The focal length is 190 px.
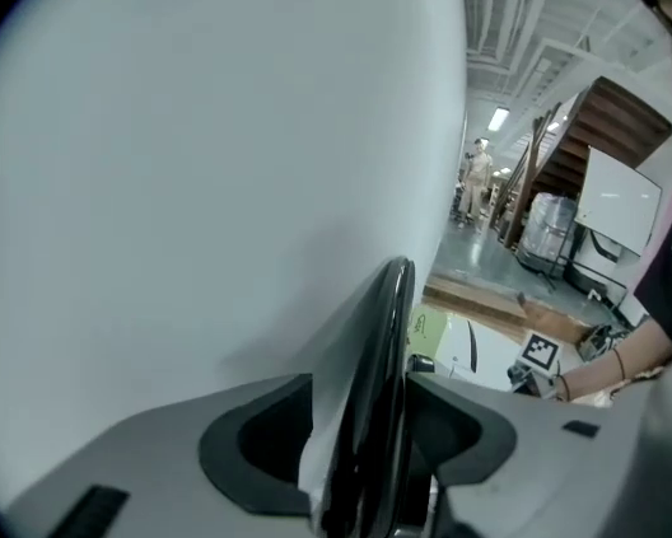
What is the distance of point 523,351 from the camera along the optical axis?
0.686 ft

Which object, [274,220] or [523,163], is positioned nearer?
[274,220]

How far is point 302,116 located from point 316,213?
2.17 inches

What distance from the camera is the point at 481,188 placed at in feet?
10.69

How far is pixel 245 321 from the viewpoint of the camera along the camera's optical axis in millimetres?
93

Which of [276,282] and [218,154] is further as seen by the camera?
[276,282]

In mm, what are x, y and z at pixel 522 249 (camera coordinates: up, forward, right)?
(335, 2144, 2797)

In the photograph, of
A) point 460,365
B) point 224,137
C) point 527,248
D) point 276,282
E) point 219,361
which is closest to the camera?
point 224,137

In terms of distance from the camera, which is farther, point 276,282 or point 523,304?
point 523,304

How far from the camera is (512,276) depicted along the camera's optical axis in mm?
1775

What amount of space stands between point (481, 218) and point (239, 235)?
5.16 meters

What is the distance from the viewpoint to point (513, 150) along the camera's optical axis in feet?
10.47

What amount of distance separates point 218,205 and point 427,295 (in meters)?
1.95

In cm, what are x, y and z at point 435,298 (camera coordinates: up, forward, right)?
(-28.1, 170.0, 96.6)

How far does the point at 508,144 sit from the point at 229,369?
6.11 m

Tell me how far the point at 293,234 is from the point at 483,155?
491.5 cm

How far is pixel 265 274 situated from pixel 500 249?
3881 mm

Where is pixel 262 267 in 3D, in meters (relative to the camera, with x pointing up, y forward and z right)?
(0.001, 0.096, -0.037)

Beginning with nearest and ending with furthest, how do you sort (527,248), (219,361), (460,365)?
1. (219,361)
2. (460,365)
3. (527,248)

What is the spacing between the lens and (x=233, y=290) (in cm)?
8.4

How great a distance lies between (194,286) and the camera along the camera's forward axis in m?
0.07

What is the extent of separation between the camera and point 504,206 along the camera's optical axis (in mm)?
3354

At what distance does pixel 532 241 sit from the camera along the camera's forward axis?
1921 mm
